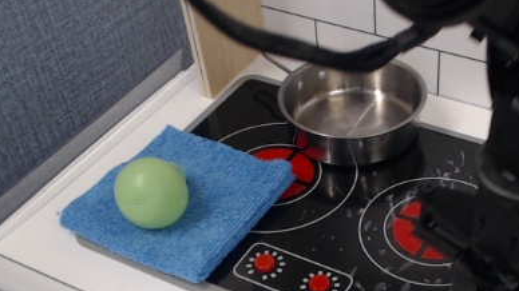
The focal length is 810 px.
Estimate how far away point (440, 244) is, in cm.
38.5
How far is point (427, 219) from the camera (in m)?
0.39
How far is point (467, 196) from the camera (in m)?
0.37
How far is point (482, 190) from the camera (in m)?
0.33
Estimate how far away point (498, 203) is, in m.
0.33
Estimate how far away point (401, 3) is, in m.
0.21
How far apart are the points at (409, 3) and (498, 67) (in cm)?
9.9
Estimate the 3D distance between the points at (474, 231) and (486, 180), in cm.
4.0
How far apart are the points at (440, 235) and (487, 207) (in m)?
0.05
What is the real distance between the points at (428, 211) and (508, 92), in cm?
9.6
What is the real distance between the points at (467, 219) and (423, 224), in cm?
2.9
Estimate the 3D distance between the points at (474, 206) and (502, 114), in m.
0.07
